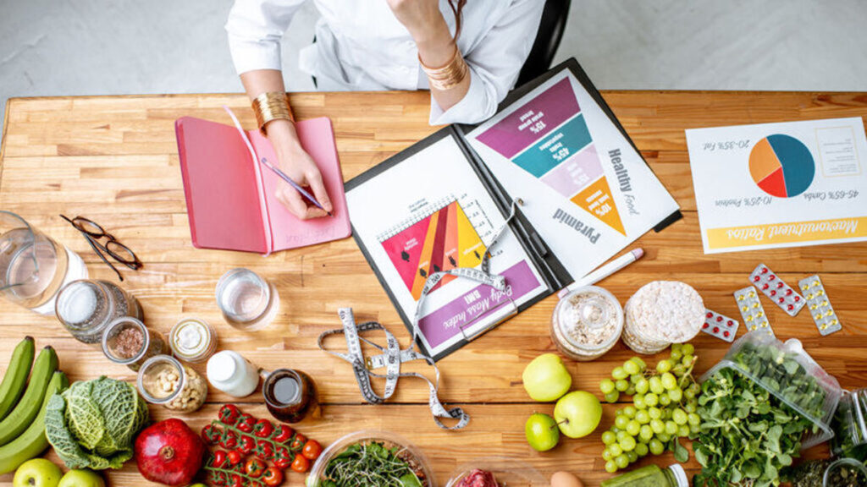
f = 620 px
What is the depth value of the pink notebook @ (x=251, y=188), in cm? It's roughly 93.1 cm from the lens.
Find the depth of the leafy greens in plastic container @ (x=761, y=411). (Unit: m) Close to 0.771 m.
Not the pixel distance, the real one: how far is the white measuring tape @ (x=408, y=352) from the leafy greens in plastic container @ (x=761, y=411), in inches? I'd say 17.9 in.
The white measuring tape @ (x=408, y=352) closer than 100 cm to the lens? Yes
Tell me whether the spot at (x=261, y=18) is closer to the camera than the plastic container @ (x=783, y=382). No
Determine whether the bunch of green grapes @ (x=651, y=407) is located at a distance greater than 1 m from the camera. No
